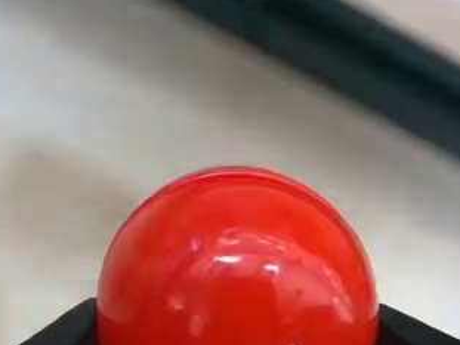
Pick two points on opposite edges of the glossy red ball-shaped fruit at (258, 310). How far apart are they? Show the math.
True size ≈ 5.2 cm
Opposite edges: (98, 310), (376, 310)
Size in the image = 376 - 98 = 278 px
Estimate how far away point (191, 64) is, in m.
0.147
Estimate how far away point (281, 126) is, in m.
0.151
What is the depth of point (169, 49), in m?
0.146
